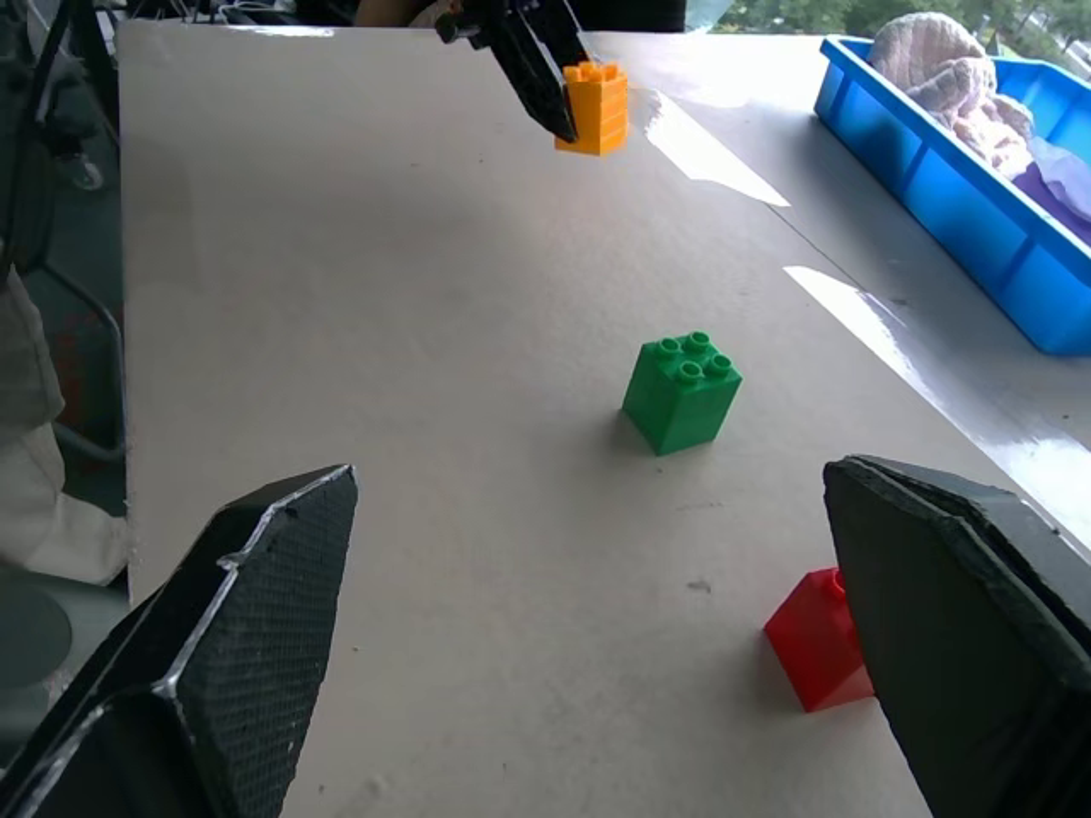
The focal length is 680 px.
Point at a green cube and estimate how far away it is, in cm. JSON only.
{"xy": [684, 384], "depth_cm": 26.0}
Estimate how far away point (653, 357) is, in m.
0.269
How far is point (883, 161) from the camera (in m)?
0.492
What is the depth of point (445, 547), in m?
0.230
